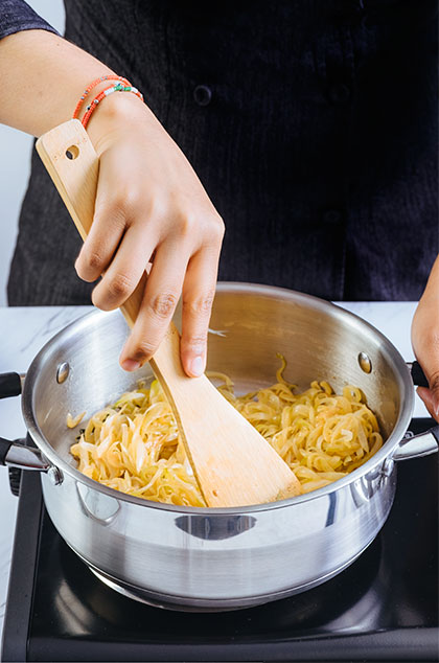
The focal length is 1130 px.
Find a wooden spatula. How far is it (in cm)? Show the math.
Location: (190, 399)
Endpoints: (49, 133), (256, 503)
Apparent span = sqrt((256 - 49)^2 + (503 - 133)^2) = 424 px
Physical span: about 28.7 cm
Depth = focal length * physical span / apparent span = 1130 * 28.7 / 424 = 76.5 cm
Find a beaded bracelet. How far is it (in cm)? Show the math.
Location: (107, 93)
Endpoints: (81, 120), (131, 85)
Apparent span = sqrt((131 - 81)^2 + (120 - 85)^2) = 61 px
Physical span: about 4.2 cm
Depth = focal length * physical span / apparent span = 1130 * 4.2 / 61 = 77.8 cm
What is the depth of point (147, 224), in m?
0.707
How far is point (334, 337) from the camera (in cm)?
86.5
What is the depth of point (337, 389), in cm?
89.2
